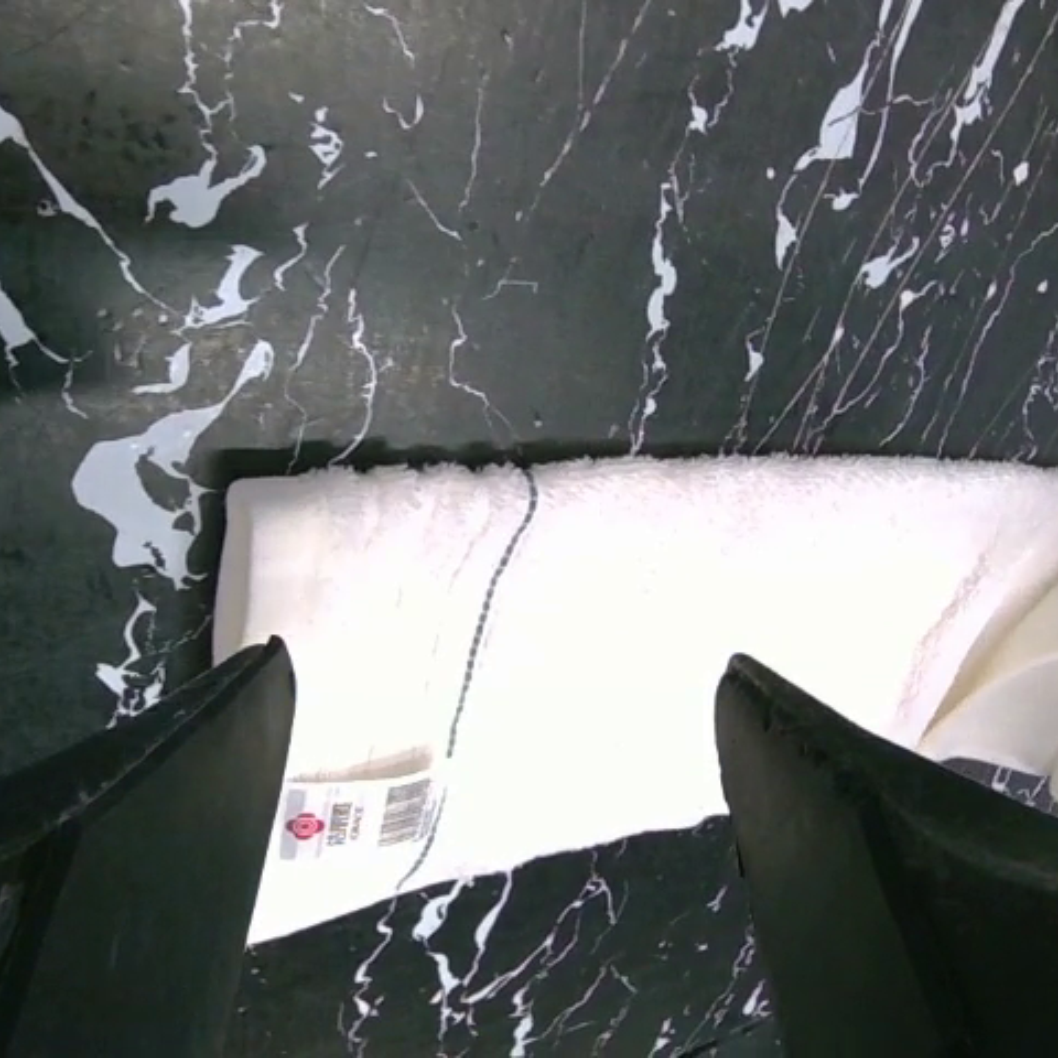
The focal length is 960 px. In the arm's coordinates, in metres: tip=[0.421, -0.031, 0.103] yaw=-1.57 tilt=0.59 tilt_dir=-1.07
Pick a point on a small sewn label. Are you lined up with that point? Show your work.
Small sewn label: at (360, 816)
Going straight down, the gripper lands at: (312, 438)
Gap right in the picture ≈ -0.008 m, ignoring height (the point only appears right of the landing spot because of the viewpoint)
Gap up in the picture ≈ -0.100 m
Picture right, in the arm's axes = (cos(yaw), sin(yaw)) = (cos(-1.57), sin(-1.57)) = (0.001, -1.000)
Picture up, in the arm's axes = (-sin(yaw), cos(yaw)) = (1.000, 0.001)
Move = gap right × picture right + gap up × picture up = -0.008 × (0.001, -1.000) + (-0.100) × (1.000, 0.001) = (-0.100, 0.008) m
New position = tip + move = (0.421, -0.031) + (-0.100, 0.008) = (0.321, -0.023) m
Length of the move = √((-0.100)² + 0.008²) = 0.100 m
Lined up (within 0.02 m)? 0.100 ≥ 0.02, so no
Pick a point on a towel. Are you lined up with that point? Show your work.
Towel: at (1023, 611)
Going straight down, the gripper lands at: (312, 438)
Gap right in the picture ≈ 0.291 m
Gap up in the picture ≈ -0.156 m
Picture right, in the arm's axes = (cos(yaw), sin(yaw)) = (cos(-1.57), sin(-1.57)) = (0.001, -1.000)
Picture up, in the arm's axes = (-sin(yaw), cos(yaw)) = (1.000, 0.001)
Move = gap right × picture right + gap up × picture up = 0.291 × (0.001, -1.000) + (-0.156) × (1.000, 0.001) = (-0.156, -0.291) m
New position = tip + move = (0.421, -0.031) + (-0.156, -0.291) = (0.265, -0.322) m
Length of the move = √((-0.156)² + (-0.291)²) = 0.330 m
Lined up (within 0.02 m)? 0.330 ≥ 0.02, so no
